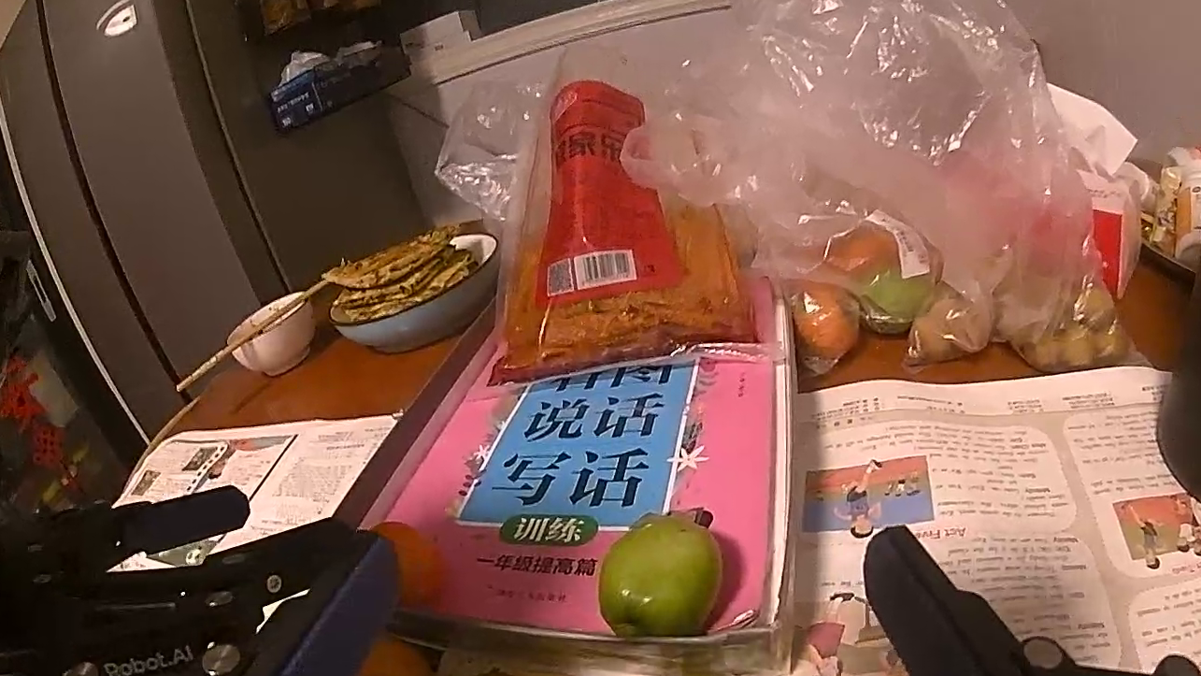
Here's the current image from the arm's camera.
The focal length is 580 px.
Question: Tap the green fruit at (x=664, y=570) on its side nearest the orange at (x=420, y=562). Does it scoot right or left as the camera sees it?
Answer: right

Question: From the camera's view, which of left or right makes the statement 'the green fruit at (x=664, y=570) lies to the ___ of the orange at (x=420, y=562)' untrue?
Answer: left

